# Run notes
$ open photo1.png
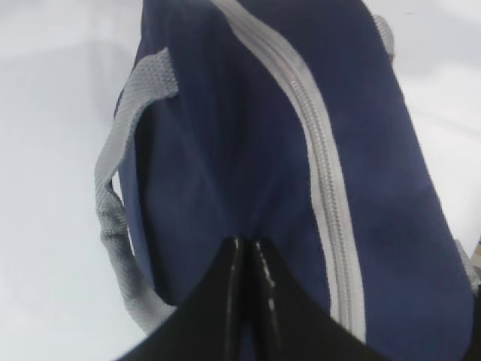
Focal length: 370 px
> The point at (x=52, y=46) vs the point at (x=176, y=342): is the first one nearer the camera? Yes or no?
no
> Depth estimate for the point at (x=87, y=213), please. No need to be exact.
approx. 357 millimetres
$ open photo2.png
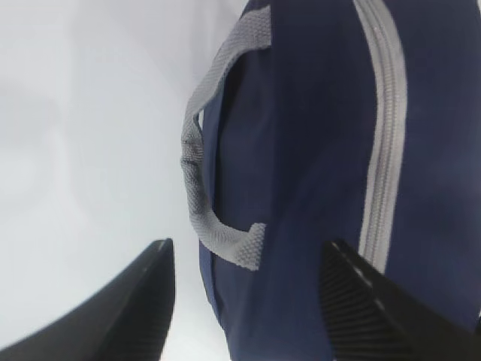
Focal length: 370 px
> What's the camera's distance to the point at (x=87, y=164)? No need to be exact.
approx. 388 millimetres
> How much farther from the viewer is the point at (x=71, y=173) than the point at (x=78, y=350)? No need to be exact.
approx. 324 millimetres
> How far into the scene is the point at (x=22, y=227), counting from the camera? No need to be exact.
approx. 381 millimetres
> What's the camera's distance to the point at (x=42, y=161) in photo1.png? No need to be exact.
approx. 365 millimetres
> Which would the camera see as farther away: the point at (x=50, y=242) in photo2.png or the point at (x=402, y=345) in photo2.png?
the point at (x=50, y=242) in photo2.png
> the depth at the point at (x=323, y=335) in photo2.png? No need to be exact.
approx. 145 millimetres
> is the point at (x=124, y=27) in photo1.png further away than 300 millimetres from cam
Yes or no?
yes
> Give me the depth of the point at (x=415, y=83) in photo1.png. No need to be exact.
approx. 401 millimetres
